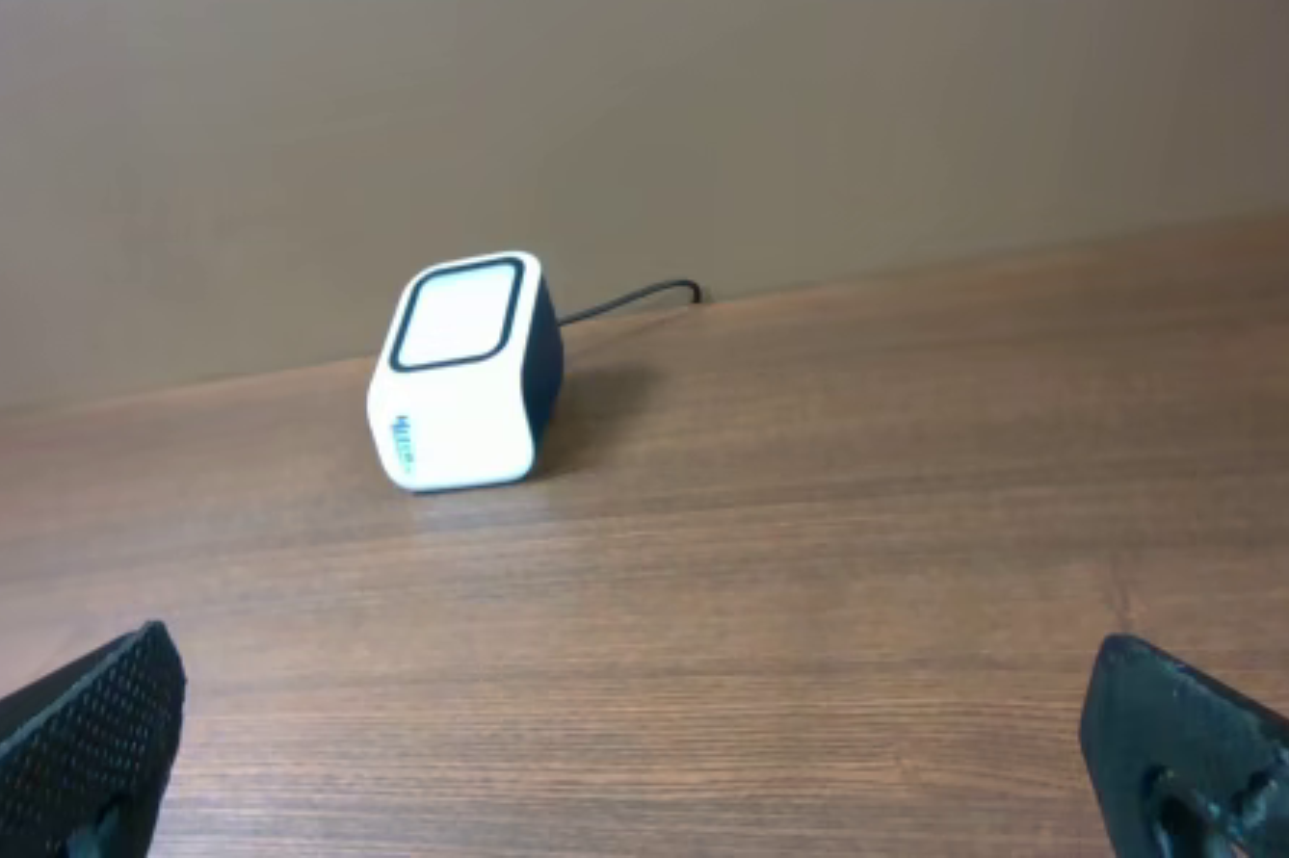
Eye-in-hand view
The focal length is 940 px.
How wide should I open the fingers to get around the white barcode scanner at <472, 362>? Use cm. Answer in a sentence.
It's about 10.6 cm across.

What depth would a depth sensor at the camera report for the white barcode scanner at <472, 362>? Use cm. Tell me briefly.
49.2 cm, roughly.

